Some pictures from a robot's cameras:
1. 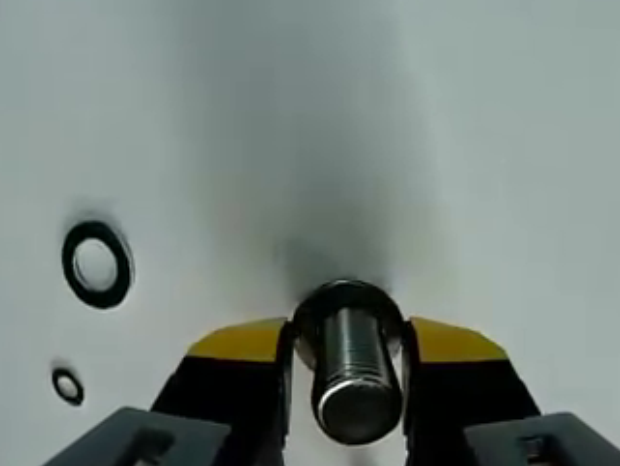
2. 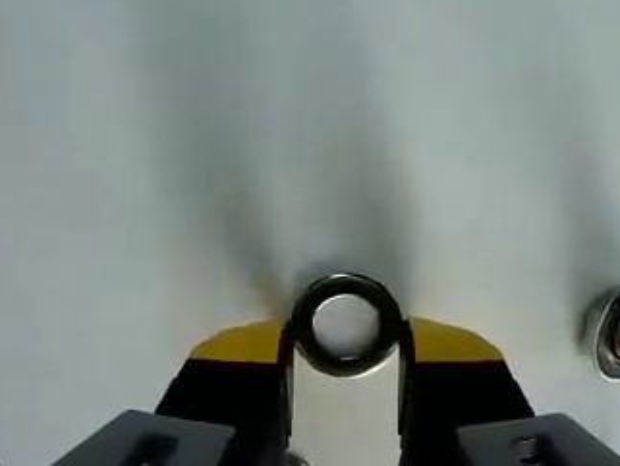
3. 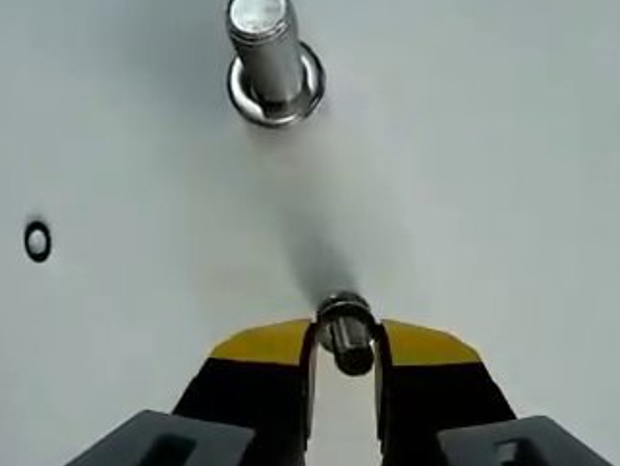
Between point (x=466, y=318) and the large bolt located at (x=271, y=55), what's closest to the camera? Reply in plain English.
The large bolt located at (x=271, y=55) is in front.
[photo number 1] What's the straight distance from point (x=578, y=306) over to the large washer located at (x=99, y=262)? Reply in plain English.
The distance is about 19.4 cm.
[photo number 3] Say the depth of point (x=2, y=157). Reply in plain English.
Roughly 16.6 cm from the viewpoint.
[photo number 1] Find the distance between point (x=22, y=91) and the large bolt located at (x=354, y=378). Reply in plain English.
The distance is about 18.2 cm.
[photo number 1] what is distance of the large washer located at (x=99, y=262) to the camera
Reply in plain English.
15.1 cm.
